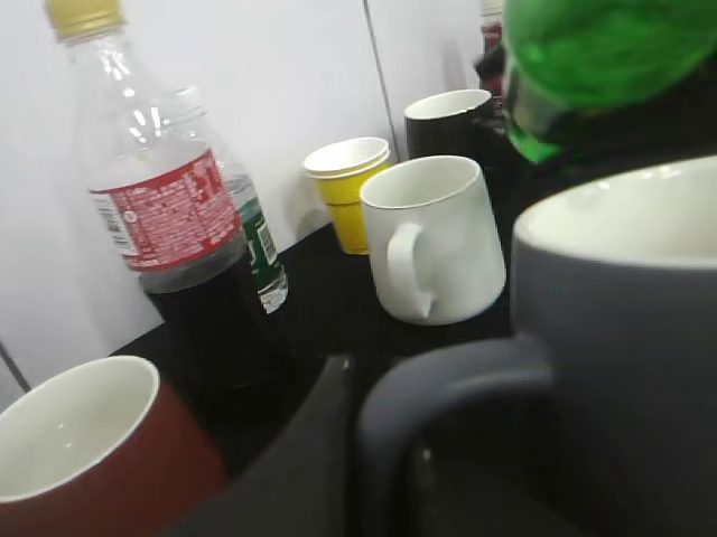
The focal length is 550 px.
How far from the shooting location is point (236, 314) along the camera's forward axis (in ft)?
0.959

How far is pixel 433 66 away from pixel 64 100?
40.4 centimetres

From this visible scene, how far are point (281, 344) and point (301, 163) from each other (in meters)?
0.241

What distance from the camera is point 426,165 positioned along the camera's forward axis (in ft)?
1.323

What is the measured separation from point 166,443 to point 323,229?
0.318 m

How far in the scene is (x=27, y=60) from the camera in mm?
353

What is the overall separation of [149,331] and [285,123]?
216 mm

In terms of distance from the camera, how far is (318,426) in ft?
0.263

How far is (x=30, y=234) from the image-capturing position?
0.371 meters

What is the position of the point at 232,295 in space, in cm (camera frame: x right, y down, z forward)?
(-6.6, 2.4, 28.7)

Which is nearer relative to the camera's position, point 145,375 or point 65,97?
point 145,375

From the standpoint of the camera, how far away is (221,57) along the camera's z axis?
450mm

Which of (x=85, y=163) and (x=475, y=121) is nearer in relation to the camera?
(x=85, y=163)

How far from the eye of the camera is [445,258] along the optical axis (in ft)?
1.112

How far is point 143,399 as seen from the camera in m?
0.234

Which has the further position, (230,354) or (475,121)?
(475,121)

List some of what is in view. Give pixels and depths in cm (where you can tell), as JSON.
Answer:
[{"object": "black mug", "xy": [448, 118], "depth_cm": 50.2}, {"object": "clear bottle", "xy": [252, 234]}, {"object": "white mug", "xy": [431, 241], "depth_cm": 33.5}, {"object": "cola bottle", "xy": [184, 225], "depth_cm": 26.1}]

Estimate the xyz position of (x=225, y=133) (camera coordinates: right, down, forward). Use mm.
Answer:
(-111, -98, 463)
